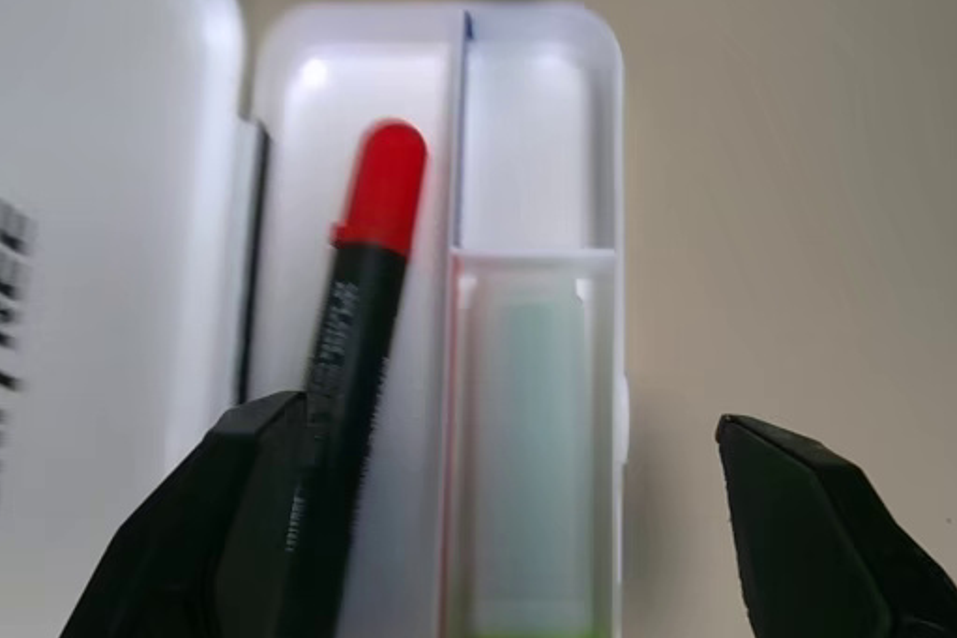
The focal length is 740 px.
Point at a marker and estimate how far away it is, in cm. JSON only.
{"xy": [341, 455], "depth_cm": 15.7}
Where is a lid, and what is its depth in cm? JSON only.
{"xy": [34, 326], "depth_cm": 12.9}
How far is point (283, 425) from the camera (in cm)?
11.0
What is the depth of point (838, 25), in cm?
17.8
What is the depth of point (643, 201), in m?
0.175
